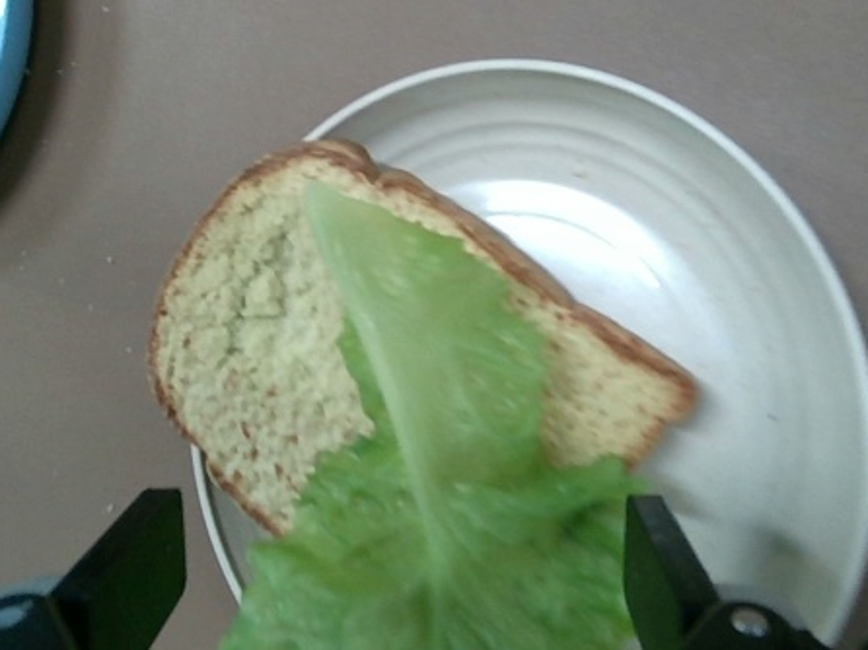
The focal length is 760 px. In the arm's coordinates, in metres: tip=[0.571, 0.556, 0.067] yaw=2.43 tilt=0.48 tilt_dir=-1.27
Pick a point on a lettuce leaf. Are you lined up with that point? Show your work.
Lettuce leaf: pixel (444, 569)
Going straight down, the gripper lands at: (439, 497)
Offset right in the picture ≈ -0.001 m
Offset up in the picture ≈ -0.018 m
Picture right, in the arm's axes = (cos(yaw), sin(yaw)) = (cos(2.43), sin(2.43)) = (-0.757, 0.653)
Picture up, in the arm's axes = (-sin(yaw), cos(yaw)) = (-0.653, -0.757)
Move = offset right × picture right + offset up × picture up = -0.001 × (-0.757, 0.653) + (-0.018) × (-0.653, -0.757) = (0.013, 0.013) m
Goal = tip + move = (0.571, 0.556) + (0.013, 0.013) = (0.584, 0.569) m
Length of the move = √(0.013² + 0.013²) = 0.018 m
Lined up (within 0.02 m)? 0.018 < 0.02, so yes
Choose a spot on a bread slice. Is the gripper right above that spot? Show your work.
Bread slice: pixel (250, 378)
Going straight down, the gripper lands at: (439, 497)
Offset right in the picture ≈ -0.070 m
Offset up in the picture ≈ 0.026 m
Picture right, in the arm's axes = (cos(yaw), sin(yaw)) = (cos(2.43), sin(2.43)) = (-0.757, 0.653)
Picture up, in the arm's axes = (-sin(yaw), cos(yaw)) = (-0.653, -0.757)
Move = offset right × picture right + offset up × picture up = -0.070 × (-0.757, 0.653) + 0.026 × (-0.653, -0.757) = (0.036, -0.065) m
Goal = tip + move = (0.571, 0.556) + (0.036, -0.065) = (0.607, 0.491) m
Length of the move = √(0.036² + (-0.065)²) = 0.074 m
Lined up (within 0.02 m)? 0.074 ≥ 0.02, so no
